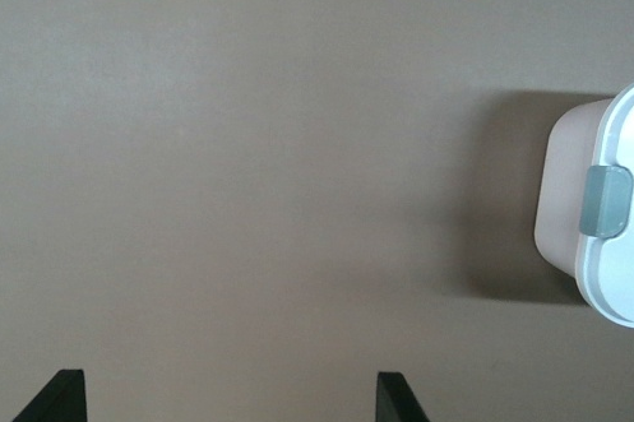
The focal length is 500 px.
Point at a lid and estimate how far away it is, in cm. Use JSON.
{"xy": [621, 247], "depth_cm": 45.2}
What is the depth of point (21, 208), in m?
0.61
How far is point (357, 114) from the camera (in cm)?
58.4
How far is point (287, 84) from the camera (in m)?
0.58
